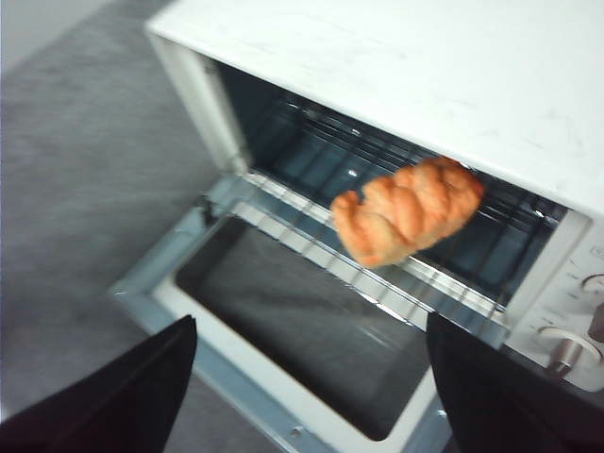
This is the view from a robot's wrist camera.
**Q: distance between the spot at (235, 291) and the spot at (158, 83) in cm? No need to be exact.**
about 35cm

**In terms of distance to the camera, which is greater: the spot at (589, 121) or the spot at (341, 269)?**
the spot at (341, 269)

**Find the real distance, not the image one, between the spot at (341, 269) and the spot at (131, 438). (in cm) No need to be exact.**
about 29cm

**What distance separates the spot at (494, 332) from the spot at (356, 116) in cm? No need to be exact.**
about 20cm

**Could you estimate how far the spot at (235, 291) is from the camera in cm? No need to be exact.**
about 41cm

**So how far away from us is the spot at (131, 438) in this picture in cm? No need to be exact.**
about 9cm

